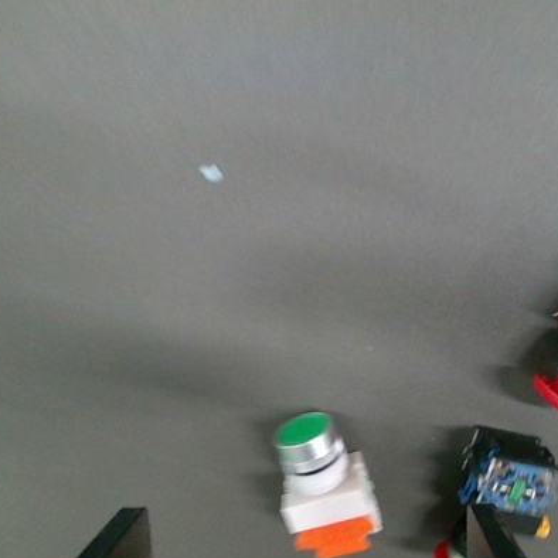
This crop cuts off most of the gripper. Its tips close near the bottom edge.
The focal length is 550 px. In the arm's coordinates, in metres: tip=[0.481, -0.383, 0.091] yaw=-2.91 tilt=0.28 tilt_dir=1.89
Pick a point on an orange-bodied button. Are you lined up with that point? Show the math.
Orange-bodied button: pixel (329, 477)
Going straight down, the gripper lands at: (317, 395)
Error right in the image ≈ 0.004 m
Error up in the image ≈ -0.026 m
Image right, in the arm's axes = (cos(yaw), sin(yaw)) = (cos(-2.91), sin(-2.91)) = (-0.973, -0.230)
Image up, in the arm's axes = (-sin(yaw), cos(yaw)) = (0.230, -0.973)
Move = error right × image right + error up × image up = 0.004 × (-0.973, -0.230) + (-0.026) × (0.230, -0.973) = (-0.010, 0.024) m
Target = tip + move = (0.481, -0.383) + (-0.010, 0.024) = (0.471, -0.359) m
Distance to move = √((-0.010)² + 0.024²) = 0.026 m
Lined up (within 0.02 m)? 0.026 ≥ 0.02, so no
